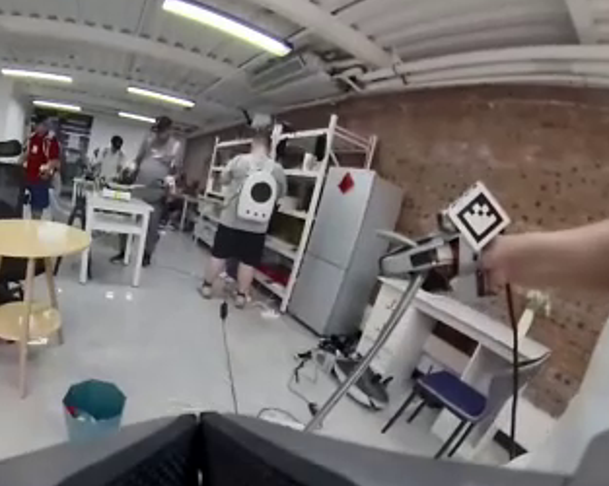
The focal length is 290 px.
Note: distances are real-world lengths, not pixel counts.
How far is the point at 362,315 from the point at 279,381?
140.2 cm

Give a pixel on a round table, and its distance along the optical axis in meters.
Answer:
(24, 242), 0.786 meters

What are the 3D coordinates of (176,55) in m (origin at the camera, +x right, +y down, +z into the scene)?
(-1.438, -2.483, 3.232)

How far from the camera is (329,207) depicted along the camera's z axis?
108.39 inches

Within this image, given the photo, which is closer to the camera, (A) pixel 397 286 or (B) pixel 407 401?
(B) pixel 407 401

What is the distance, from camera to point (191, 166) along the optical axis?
19.855ft

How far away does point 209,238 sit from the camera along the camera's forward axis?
14.847 ft

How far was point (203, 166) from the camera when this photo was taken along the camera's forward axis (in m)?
5.870

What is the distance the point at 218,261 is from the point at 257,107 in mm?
3468

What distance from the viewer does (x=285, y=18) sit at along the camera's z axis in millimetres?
2594

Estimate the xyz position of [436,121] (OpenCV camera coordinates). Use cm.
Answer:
(121.9, -106.6, 267.4)

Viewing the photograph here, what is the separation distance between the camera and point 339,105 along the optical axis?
3.609m

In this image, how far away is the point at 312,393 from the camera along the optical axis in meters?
1.744

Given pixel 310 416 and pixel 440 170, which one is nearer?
pixel 310 416

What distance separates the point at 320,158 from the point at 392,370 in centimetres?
189.1

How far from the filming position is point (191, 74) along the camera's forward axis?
167.34 inches

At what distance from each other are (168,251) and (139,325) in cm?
227.4

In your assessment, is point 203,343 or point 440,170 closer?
point 203,343
